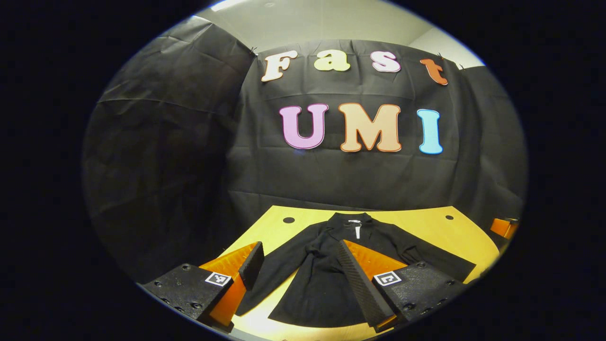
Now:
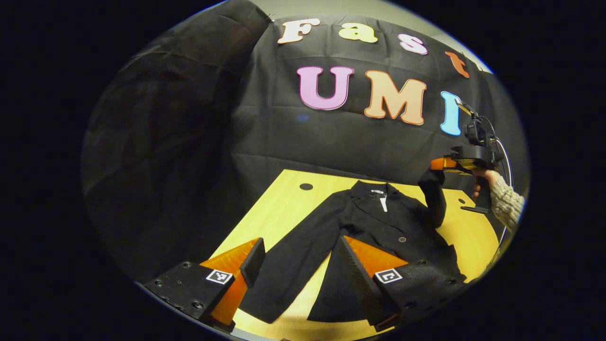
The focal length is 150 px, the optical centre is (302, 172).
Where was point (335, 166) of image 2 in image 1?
[320, 199]
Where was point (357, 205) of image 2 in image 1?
[330, 234]
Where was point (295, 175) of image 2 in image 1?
[280, 211]
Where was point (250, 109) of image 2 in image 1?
[242, 150]
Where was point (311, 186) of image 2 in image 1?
[293, 220]
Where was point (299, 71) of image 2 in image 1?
[281, 111]
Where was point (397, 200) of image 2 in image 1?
[371, 227]
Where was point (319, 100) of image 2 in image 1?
[300, 140]
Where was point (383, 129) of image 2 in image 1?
[361, 161]
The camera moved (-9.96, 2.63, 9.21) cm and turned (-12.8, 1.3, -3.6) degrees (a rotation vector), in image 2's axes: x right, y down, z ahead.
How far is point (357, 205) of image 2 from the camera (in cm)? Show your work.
Same point in image 1: (330, 234)
Lens distortion: too large to triangulate
Depth: about 43.2 cm
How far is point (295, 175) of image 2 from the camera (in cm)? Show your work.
Same point in image 1: (280, 211)
Lens distortion: too large to triangulate
Depth: about 63.0 cm
